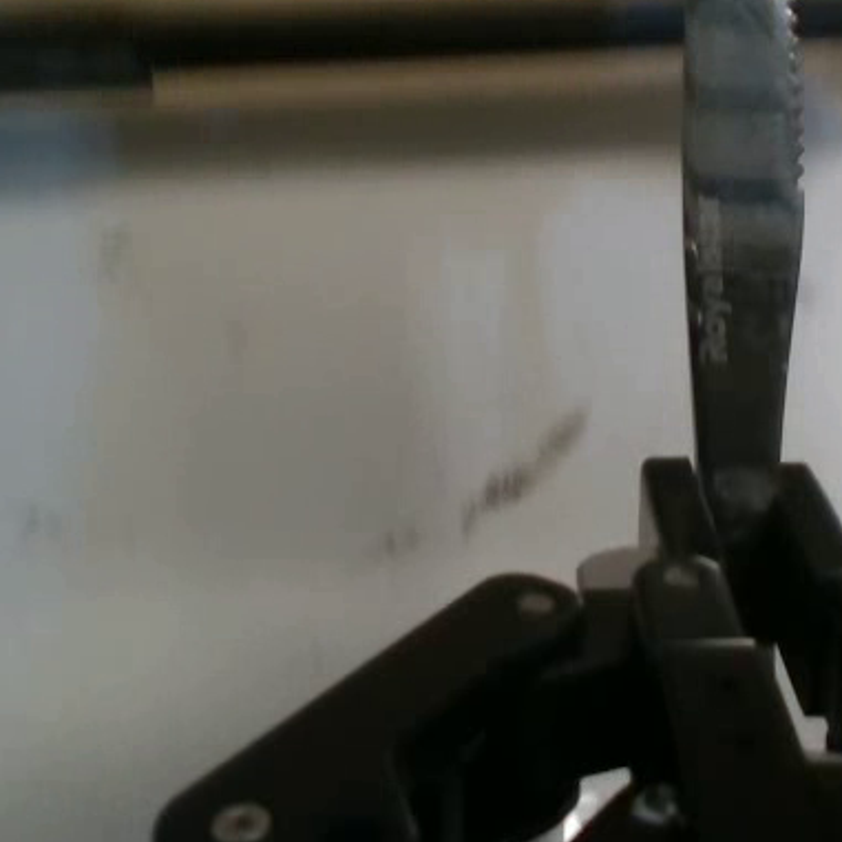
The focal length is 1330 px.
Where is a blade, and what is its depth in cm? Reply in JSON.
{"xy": [748, 122], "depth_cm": 16.4}
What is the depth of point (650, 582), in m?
0.138
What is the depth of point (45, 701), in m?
0.344
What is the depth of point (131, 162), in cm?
36.9
